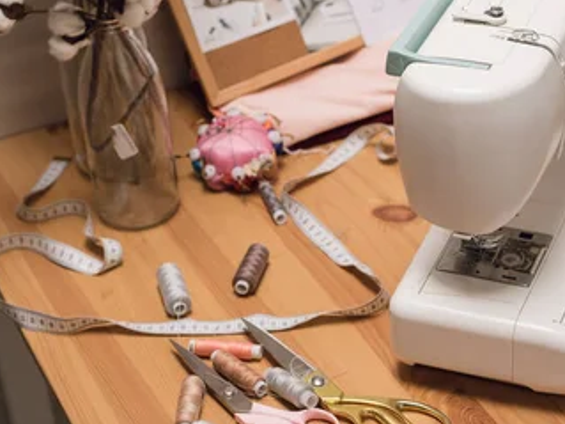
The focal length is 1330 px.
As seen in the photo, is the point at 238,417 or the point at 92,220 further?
the point at 92,220

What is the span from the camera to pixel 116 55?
4.43ft

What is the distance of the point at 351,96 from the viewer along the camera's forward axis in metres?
1.53

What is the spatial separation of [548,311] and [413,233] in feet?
0.87

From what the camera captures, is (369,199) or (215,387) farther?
(369,199)

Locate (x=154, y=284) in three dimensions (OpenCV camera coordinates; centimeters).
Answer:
(-13, 7, 133)

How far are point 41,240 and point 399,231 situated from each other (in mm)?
373

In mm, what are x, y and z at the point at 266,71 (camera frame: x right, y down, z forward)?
(-19, -164, 1563)

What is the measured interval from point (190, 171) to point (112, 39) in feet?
0.72

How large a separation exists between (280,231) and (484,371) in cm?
33

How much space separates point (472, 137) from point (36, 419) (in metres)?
0.85

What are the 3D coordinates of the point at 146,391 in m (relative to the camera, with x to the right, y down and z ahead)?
(-0.12, 0.16, 1.20)

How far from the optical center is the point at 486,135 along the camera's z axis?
1022mm

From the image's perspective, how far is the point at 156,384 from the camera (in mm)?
1206

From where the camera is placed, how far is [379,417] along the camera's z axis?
114cm

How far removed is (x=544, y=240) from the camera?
1.21m

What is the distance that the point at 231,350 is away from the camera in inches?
48.2

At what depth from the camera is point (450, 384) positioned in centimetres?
117

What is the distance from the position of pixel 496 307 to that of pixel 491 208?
11cm

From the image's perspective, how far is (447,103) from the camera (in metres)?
1.02
